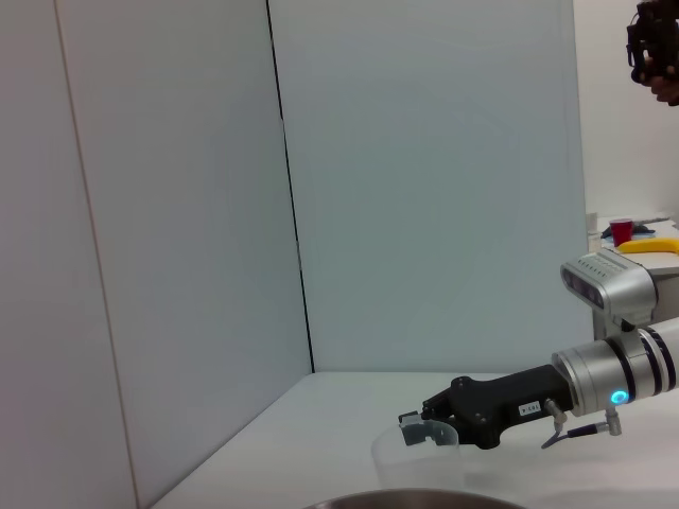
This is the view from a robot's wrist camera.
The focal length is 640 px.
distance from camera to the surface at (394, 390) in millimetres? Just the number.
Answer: 866
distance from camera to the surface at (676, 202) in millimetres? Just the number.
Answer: 2489
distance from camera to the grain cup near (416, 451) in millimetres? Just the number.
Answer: 514
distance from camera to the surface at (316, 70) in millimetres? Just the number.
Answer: 893
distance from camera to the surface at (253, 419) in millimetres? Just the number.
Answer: 823
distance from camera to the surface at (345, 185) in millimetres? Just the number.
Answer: 914
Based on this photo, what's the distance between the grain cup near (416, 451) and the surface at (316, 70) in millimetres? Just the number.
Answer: 567
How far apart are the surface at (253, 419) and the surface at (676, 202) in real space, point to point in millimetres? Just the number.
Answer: 2223
